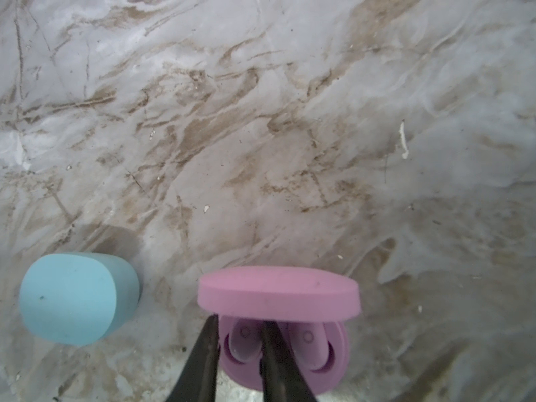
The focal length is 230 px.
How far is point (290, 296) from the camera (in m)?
0.066
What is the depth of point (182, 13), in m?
0.154
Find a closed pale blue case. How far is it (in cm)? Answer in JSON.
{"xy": [73, 299], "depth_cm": 11.2}
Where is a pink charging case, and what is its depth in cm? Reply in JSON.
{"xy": [279, 290], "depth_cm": 6.8}
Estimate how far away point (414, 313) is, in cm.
10.6
